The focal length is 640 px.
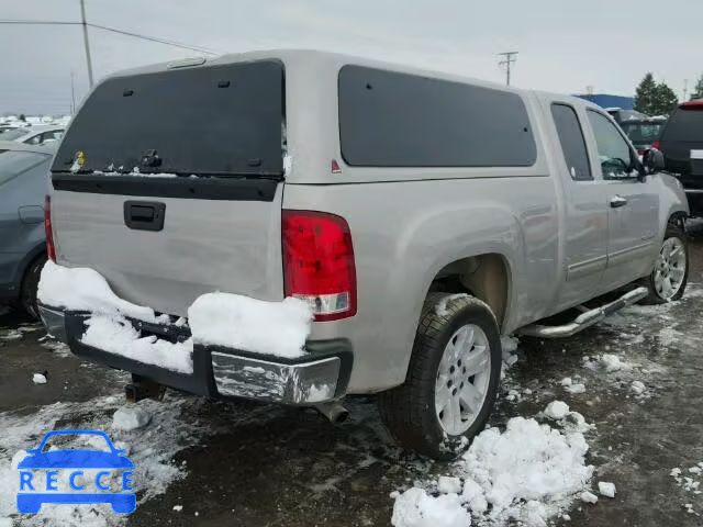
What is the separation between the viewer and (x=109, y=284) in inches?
121

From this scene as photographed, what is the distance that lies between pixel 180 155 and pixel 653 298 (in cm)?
470

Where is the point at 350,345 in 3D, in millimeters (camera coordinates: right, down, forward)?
(-2, 326, 2529)

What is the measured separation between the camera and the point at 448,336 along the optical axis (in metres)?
2.96

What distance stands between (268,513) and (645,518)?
162cm

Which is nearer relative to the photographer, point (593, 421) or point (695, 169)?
point (593, 421)

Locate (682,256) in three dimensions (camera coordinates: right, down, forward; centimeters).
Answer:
(314, -7, 602)

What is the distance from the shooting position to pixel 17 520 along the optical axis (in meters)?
2.70

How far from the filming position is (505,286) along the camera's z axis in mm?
3543

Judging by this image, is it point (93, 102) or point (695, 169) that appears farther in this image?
point (695, 169)

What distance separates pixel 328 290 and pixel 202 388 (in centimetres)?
67

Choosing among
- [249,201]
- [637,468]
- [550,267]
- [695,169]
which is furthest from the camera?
[695,169]

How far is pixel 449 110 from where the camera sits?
331 centimetres

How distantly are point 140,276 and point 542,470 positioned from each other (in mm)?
2070

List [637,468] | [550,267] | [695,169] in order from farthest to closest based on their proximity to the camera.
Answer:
[695,169] → [550,267] → [637,468]

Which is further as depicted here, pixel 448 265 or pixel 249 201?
pixel 448 265

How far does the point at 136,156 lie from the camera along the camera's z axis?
9.77 feet

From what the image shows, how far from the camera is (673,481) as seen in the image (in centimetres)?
300

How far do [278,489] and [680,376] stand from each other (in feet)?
9.51

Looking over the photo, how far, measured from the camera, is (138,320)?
2.91 meters

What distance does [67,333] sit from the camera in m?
3.08

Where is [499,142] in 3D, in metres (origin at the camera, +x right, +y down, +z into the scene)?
(0.84, -0.69, 3.62)

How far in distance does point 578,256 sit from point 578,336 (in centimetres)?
130
